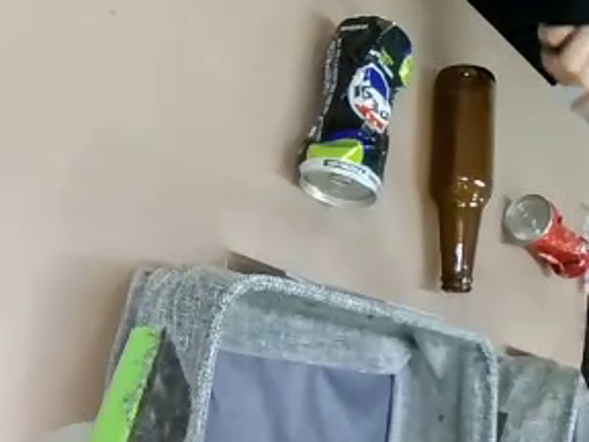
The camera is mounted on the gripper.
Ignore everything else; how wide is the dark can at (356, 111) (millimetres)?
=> 48 millimetres.
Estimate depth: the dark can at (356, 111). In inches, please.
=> 19.5 inches.
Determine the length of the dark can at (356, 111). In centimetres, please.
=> 13.7 centimetres.
